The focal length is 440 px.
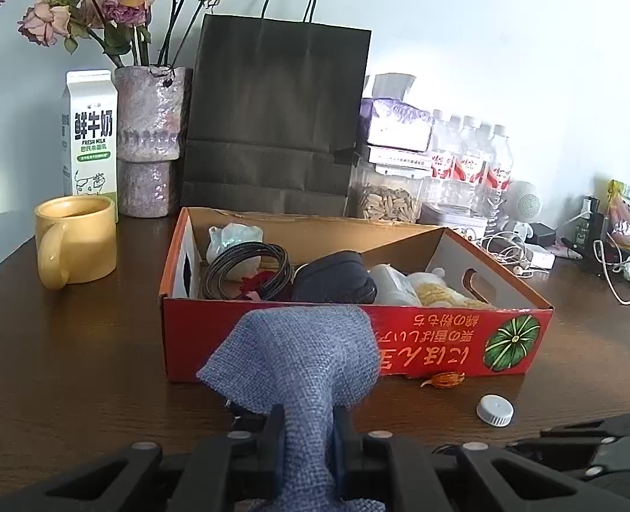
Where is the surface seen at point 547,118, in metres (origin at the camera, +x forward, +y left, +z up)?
(0.776, -0.470, 0.294)

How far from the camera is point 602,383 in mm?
374

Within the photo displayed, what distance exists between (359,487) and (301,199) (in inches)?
23.78

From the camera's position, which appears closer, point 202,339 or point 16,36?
point 202,339

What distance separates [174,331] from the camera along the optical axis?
0.28m

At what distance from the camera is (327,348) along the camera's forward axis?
145 mm

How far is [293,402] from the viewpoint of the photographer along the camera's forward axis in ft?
0.41

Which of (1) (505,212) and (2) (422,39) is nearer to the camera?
(2) (422,39)

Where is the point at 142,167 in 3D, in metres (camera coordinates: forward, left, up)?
(0.635, 0.265, 0.142)

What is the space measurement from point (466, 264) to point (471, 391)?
0.19 metres

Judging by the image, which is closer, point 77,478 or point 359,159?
point 77,478

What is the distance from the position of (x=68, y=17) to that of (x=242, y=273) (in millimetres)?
432

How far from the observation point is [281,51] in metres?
0.61

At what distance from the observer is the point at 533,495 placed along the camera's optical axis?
7.0 cm

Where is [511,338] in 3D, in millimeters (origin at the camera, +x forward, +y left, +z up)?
(350, -172, -68)

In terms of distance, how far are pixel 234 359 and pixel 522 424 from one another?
10.35 inches

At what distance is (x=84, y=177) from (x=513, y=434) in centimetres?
61.1

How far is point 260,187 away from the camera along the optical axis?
66.7 cm

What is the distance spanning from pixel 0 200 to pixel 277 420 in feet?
2.90

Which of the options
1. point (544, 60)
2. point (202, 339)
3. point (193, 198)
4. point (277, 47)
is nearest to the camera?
point (202, 339)

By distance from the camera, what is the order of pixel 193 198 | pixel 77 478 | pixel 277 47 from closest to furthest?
pixel 77 478 → pixel 277 47 → pixel 193 198

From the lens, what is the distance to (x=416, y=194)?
690 mm

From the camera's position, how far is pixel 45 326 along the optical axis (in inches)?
13.62
